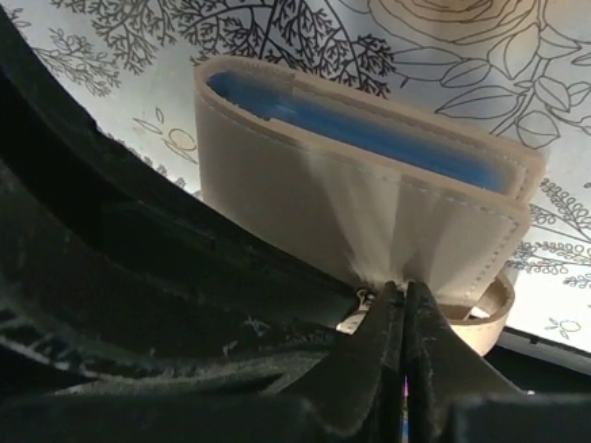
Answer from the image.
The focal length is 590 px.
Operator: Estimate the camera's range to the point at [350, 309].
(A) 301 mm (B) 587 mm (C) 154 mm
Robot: C
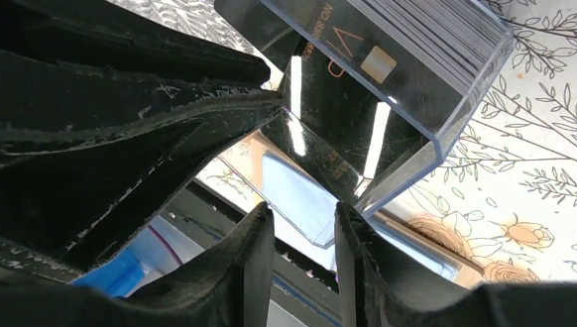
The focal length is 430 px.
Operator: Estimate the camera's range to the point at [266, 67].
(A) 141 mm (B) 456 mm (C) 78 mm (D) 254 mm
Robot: A
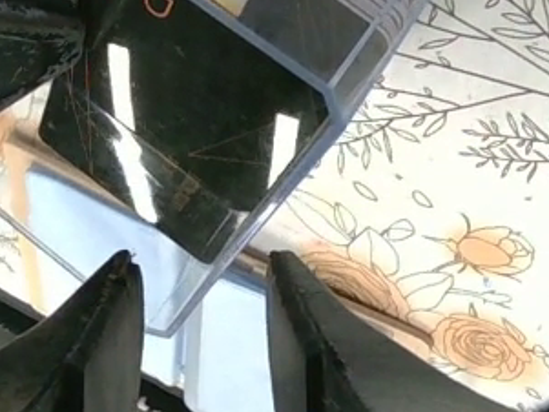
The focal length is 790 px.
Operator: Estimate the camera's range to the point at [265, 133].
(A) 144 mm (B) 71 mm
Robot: A
